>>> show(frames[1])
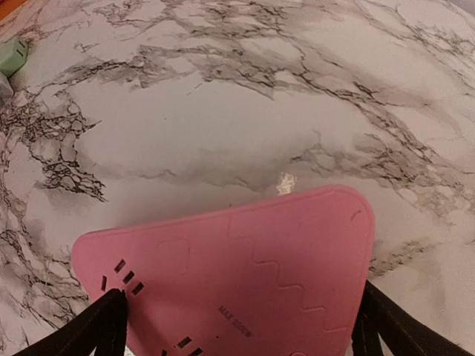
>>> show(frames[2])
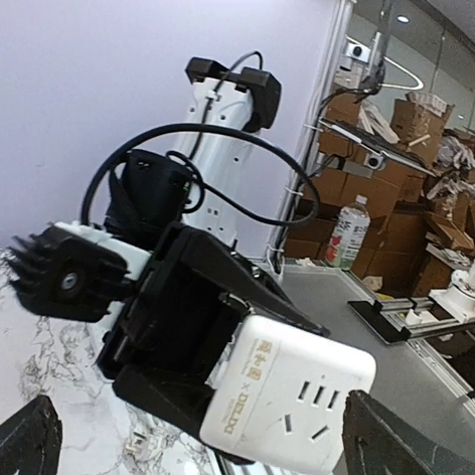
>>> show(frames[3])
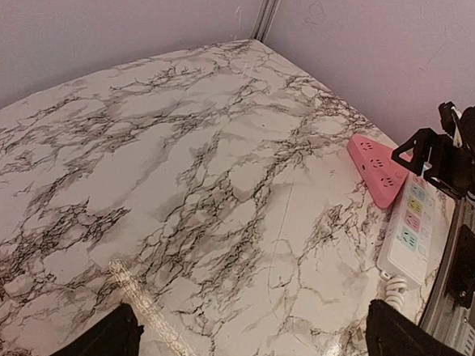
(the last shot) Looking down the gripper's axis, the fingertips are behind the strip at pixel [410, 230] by 25 centimeters.
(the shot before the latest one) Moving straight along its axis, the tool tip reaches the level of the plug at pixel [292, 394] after 2 centimeters.
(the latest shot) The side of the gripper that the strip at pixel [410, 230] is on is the right.
